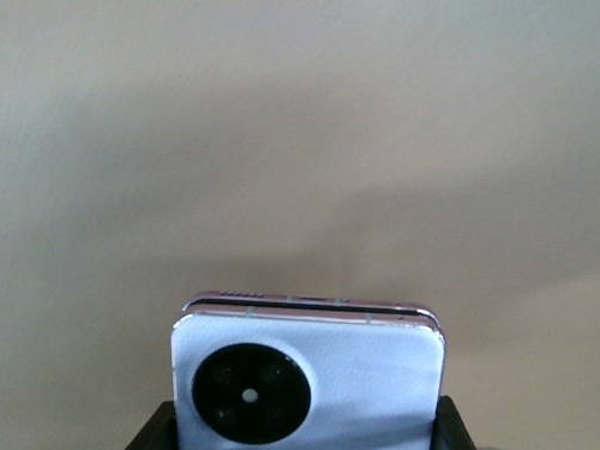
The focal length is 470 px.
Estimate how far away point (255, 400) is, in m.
0.124
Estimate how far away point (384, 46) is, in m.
0.186
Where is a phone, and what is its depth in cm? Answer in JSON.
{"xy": [306, 396], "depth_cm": 12.4}
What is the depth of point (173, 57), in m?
0.185
